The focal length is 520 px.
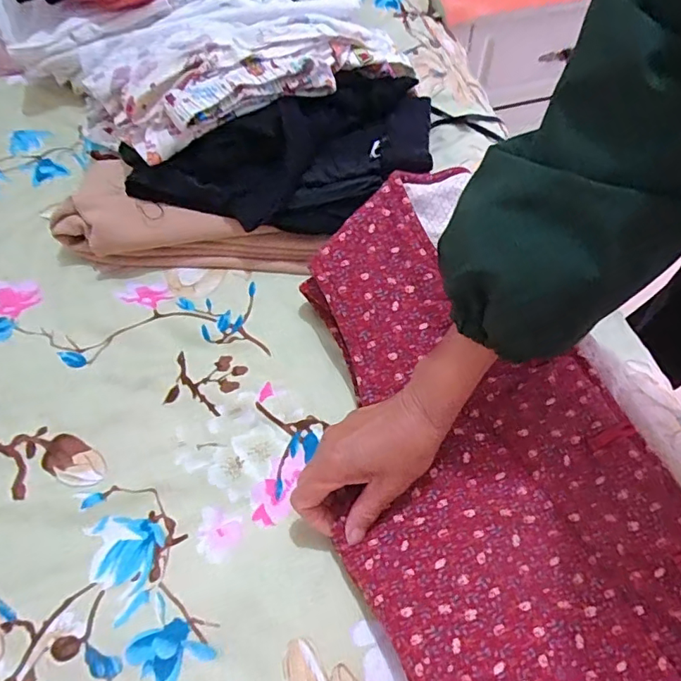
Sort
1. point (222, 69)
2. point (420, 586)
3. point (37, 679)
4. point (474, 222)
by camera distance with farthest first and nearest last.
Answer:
1. point (222, 69)
2. point (37, 679)
3. point (420, 586)
4. point (474, 222)

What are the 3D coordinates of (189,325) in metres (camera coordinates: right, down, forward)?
(-0.138, -0.014, 0.506)

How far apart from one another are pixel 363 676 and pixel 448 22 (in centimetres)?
82.5

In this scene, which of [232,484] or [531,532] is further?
[232,484]

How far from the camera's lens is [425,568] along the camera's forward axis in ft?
1.15

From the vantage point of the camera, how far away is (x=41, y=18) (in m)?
0.64

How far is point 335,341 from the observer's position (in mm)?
489

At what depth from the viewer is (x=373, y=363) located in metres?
0.43

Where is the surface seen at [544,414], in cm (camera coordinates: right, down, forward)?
(16.1, 5.8, 39.2)

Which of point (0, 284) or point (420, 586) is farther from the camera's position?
point (0, 284)

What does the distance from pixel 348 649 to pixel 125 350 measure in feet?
1.04

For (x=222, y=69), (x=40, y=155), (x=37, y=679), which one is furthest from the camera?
(x=40, y=155)

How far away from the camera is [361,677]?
1.166 ft

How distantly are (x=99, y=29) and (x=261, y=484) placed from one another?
0.55 m

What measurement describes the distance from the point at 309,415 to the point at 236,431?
0.06 m

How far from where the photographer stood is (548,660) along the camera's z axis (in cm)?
30.8

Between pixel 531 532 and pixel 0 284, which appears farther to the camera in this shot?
pixel 0 284

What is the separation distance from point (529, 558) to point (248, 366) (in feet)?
0.92

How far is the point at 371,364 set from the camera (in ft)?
1.42

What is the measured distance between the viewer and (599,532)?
347 millimetres

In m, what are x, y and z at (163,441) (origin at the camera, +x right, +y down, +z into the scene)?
(-0.145, 0.084, 0.459)

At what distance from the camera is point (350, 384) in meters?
0.47

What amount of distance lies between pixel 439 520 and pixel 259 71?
416 millimetres
